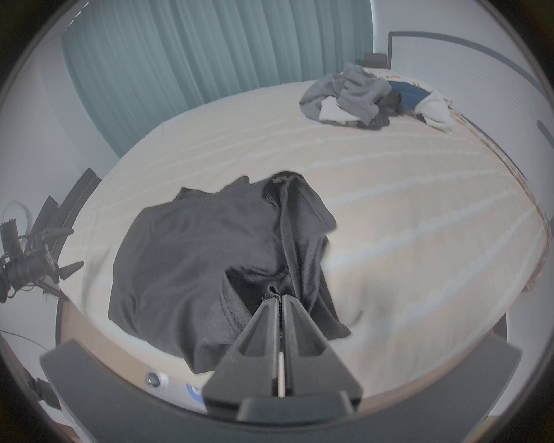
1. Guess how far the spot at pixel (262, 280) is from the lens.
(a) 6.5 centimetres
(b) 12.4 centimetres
(b)
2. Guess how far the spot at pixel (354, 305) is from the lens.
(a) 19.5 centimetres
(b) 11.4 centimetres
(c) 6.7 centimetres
(b)
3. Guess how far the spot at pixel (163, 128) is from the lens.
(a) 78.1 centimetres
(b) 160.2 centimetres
(a)
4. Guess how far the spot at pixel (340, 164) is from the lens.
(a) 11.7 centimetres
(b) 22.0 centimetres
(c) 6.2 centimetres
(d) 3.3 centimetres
(b)
